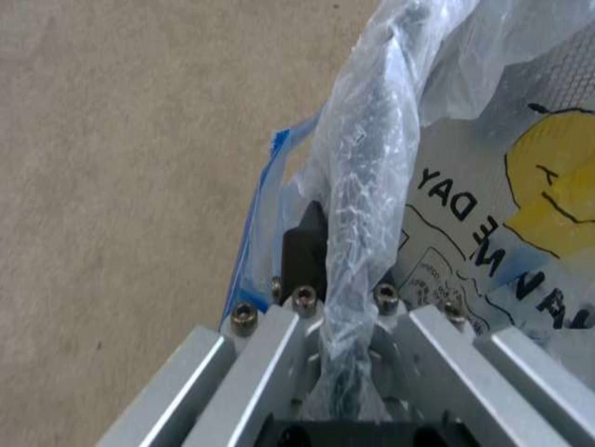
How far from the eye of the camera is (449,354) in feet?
0.244

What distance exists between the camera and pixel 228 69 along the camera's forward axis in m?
0.535

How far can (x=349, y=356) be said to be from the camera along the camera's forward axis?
0.094 meters

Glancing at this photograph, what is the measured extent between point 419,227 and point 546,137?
0.092 m

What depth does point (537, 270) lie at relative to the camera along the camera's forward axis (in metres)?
0.203

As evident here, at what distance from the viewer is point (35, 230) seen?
1.372 ft

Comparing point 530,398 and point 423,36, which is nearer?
point 530,398

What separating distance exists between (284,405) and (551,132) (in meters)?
0.191

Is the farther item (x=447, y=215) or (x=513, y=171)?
(x=447, y=215)

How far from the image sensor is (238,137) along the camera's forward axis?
0.488 meters

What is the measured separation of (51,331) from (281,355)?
0.442 meters

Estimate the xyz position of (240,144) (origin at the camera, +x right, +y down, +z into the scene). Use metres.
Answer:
(-0.093, -0.097, 0.484)

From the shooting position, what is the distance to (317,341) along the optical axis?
9.7 cm

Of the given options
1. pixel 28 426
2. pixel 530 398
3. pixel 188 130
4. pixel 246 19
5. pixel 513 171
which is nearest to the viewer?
pixel 530 398

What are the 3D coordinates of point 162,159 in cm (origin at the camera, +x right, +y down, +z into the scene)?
(-20.7, -7.7, 45.8)

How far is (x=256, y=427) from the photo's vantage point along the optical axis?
68mm

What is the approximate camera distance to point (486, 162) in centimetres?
19.7

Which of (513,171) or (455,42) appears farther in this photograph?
(513,171)

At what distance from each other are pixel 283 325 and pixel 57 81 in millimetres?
601

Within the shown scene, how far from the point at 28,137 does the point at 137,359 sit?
319 mm

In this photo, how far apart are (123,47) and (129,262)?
0.305m

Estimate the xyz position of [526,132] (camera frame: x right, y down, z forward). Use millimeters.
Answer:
(135, -42, 179)

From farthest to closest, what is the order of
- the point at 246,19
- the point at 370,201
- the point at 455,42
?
1. the point at 246,19
2. the point at 455,42
3. the point at 370,201
